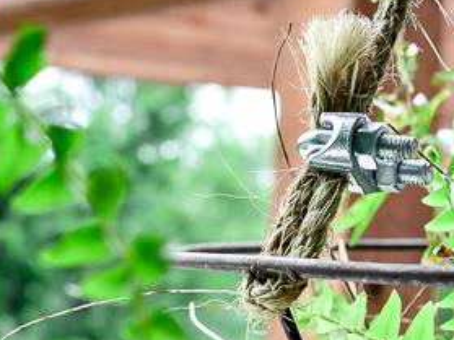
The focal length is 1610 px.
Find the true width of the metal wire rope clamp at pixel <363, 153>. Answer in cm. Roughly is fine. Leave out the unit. 2
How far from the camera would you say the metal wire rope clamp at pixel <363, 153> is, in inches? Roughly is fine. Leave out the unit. 20
